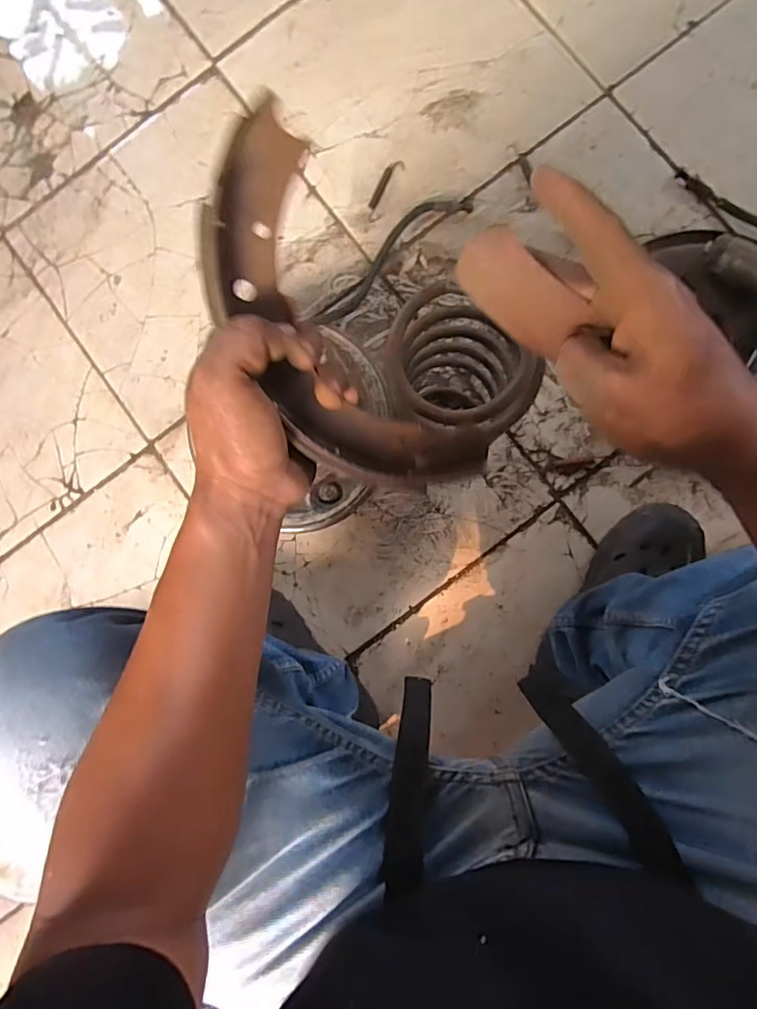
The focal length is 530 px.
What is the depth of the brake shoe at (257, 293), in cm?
29.1
